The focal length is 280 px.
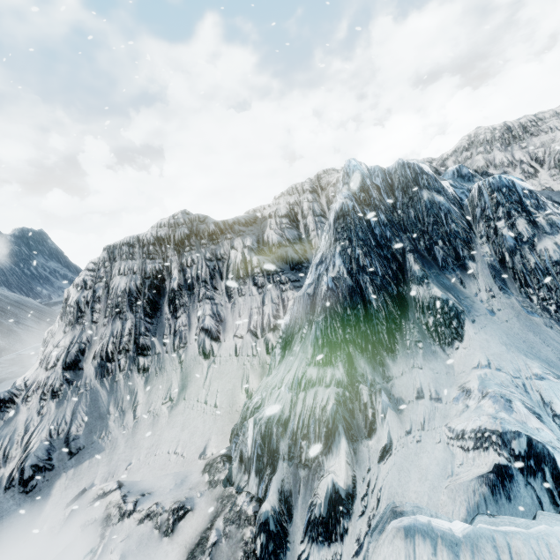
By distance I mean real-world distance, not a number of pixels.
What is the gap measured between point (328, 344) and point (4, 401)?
7.39 m

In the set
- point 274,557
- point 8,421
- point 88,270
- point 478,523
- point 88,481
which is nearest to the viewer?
point 478,523

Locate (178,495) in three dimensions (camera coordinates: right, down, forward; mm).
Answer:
(-1518, 3214, 4206)

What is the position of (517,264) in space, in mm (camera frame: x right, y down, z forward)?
(4154, -278, 4955)

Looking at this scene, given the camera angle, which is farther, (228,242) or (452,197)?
(228,242)

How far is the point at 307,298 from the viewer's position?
5.78 meters

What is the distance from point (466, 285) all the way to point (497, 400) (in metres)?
2.65

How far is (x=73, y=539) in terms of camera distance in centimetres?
415

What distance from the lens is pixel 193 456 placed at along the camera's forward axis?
5.09 m

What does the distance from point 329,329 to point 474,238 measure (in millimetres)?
3712

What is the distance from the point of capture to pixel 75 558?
386 centimetres

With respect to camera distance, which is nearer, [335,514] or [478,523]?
[478,523]

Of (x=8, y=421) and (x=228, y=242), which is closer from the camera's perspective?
(x=8, y=421)

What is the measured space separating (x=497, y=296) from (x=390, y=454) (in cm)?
318

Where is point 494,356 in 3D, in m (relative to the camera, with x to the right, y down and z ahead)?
(2.86, 1.02, 3.77)

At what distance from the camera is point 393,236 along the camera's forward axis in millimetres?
6203

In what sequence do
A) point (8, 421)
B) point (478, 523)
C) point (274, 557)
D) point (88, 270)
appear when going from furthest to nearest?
point (88, 270) → point (8, 421) → point (274, 557) → point (478, 523)

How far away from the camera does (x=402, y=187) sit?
283 inches

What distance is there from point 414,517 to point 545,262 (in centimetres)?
477

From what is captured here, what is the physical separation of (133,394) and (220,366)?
6.89 ft

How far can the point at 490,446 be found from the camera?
2.69 m

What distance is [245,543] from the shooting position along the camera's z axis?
3.10m

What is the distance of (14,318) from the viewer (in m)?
24.1
